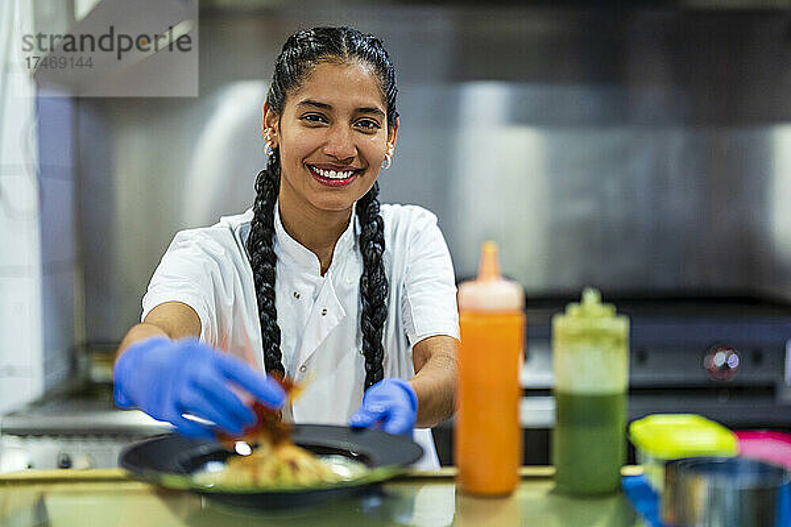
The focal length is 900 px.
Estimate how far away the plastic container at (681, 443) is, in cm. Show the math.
Edges: (645, 476), (734, 432)
True size ≈ 9.6 cm
Size in the image = √((734 - 645)² + (476 - 432)²) = 99 px
Depth = focal length · true size / size in the image = 900 · 9.6 / 99 = 87.3 cm
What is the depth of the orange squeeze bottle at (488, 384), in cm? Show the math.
Edges: (492, 240), (485, 496)
True size ≈ 23.9 cm
Size in the image = √((492 - 485)² + (496 - 240)²) = 256 px
Depth = focal length · true size / size in the image = 900 · 23.9 / 256 = 84.0 cm
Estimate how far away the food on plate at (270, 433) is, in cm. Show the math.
Edges: (199, 473), (367, 473)
True size ≈ 15.3 cm
Size in the image = 367 - 199 = 168 px
Depth = focal length · true size / size in the image = 900 · 15.3 / 168 = 82.0 cm
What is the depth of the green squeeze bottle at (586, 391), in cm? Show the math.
Edges: (590, 288), (590, 496)
True size ≈ 19.7 cm
Size in the image = 496 - 288 = 208 px
Depth = focal length · true size / size in the image = 900 · 19.7 / 208 = 85.2 cm
